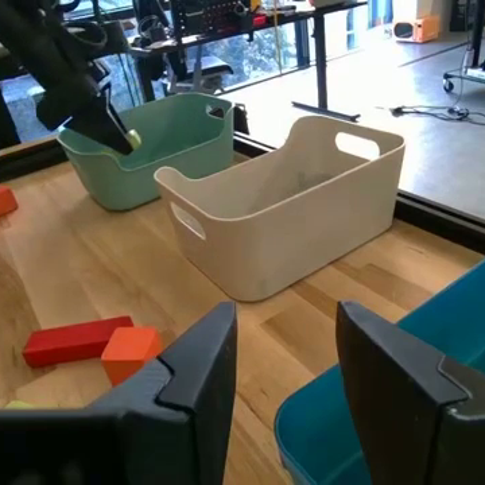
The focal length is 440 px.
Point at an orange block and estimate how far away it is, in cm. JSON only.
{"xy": [135, 345], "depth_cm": 28.2}
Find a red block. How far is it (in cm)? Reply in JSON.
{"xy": [74, 342], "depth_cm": 31.7}
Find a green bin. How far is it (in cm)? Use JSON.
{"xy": [182, 123], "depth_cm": 64.5}
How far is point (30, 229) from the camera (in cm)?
51.3
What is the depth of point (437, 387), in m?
0.064
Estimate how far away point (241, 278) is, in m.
0.333
